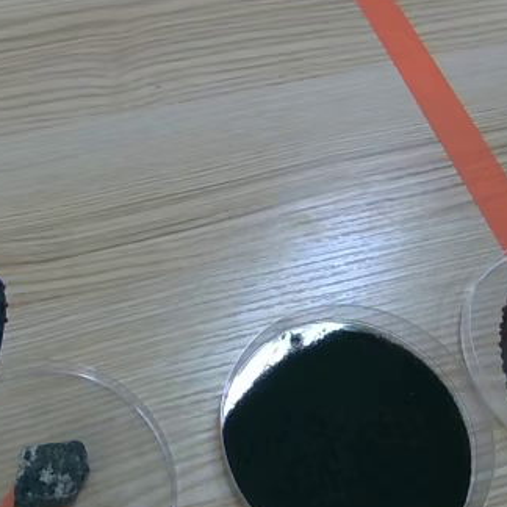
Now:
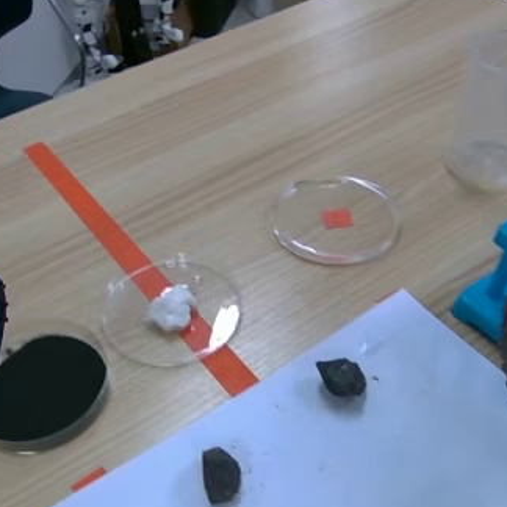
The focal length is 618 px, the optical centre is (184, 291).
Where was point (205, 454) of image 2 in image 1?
out of view
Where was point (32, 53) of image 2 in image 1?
out of view
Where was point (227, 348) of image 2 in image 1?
out of view
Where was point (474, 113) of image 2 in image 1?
out of view
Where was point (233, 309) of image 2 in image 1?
out of view
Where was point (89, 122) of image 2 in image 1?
out of view
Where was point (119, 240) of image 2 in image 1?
[491, 178]
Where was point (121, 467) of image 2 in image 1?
out of view
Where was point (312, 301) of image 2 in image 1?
out of view
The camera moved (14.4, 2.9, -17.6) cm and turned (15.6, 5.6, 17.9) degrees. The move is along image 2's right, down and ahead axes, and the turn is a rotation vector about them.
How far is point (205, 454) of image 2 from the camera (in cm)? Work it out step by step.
Same point in image 1: out of view, so can't triangulate
Depth by eye ≈ 31.3 cm
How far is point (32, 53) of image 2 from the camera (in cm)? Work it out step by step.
Same point in image 1: out of view, so can't triangulate
Depth by eye ≈ 197.6 cm
